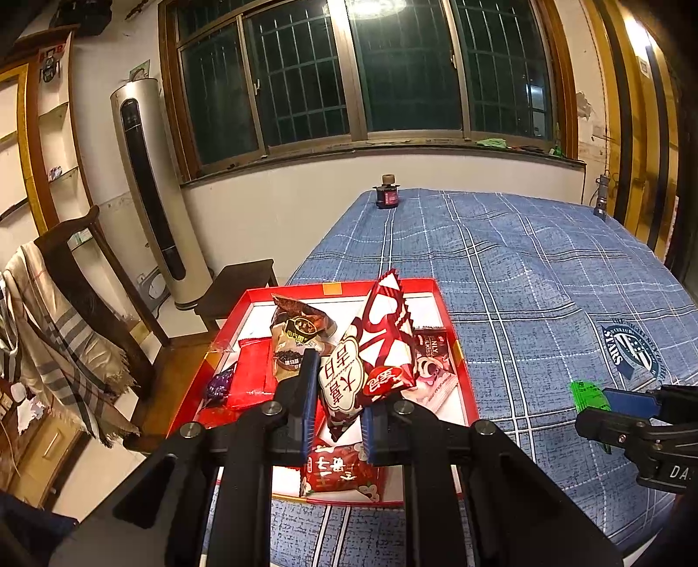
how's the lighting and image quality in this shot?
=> bright indoor light, fairly sharp, wide-angle distortion
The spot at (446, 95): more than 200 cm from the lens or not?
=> nope
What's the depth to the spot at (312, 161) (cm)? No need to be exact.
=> ~145 cm
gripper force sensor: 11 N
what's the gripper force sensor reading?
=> 11 N
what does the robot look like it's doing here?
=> picking up or placing a snack packet
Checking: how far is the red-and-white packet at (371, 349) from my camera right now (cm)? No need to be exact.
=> ~8 cm
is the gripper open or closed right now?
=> it's mostly closed, pinching something between its fingers.
